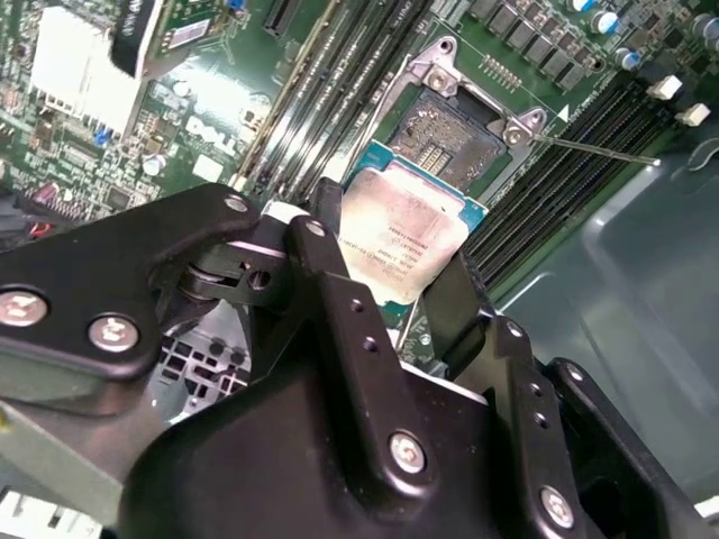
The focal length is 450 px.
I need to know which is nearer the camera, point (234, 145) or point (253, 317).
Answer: point (253, 317)
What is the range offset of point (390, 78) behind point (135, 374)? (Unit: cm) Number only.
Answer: 14.4
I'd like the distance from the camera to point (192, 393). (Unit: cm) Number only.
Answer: 29.7
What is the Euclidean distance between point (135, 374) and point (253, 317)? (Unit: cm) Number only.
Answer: 5.2
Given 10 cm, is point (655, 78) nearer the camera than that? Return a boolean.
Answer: False
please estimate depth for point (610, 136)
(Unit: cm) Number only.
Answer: 21.5
